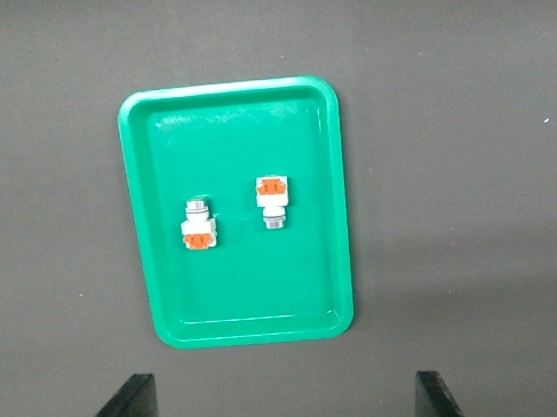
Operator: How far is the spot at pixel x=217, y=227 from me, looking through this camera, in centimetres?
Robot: 59.1 cm
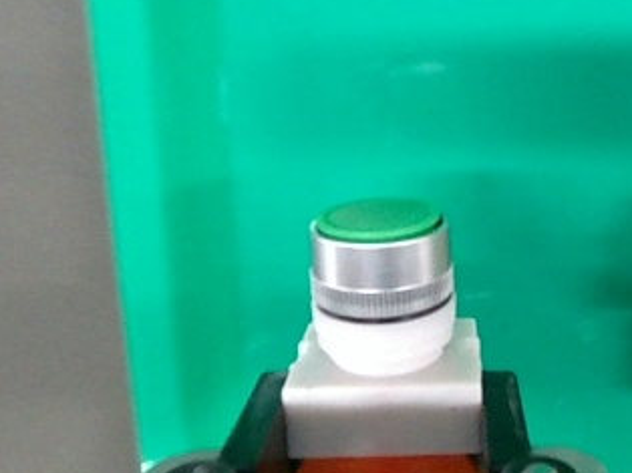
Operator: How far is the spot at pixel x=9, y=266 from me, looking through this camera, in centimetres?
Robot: 26.5 cm
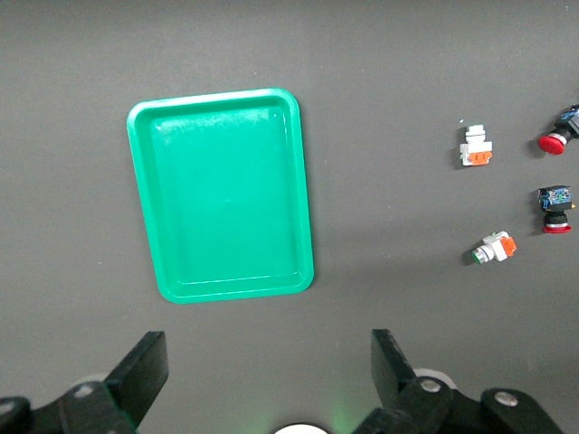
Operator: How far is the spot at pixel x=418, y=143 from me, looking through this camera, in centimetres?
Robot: 56.8 cm
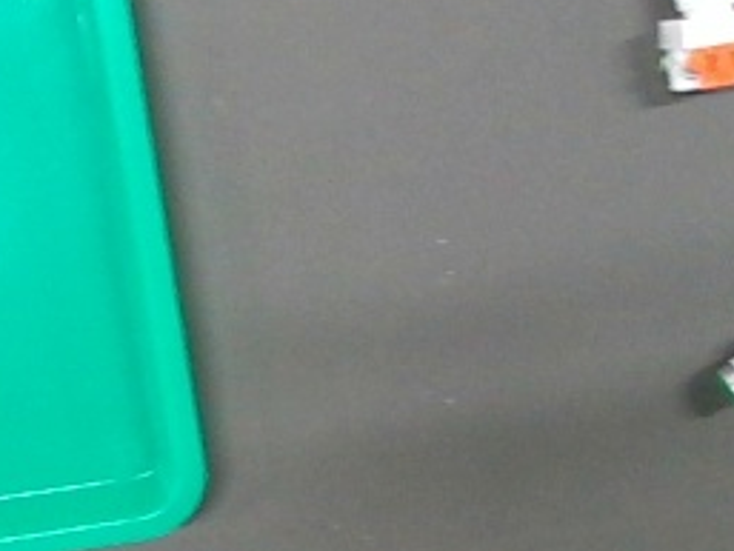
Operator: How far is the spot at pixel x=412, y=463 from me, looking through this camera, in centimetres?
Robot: 60.5 cm
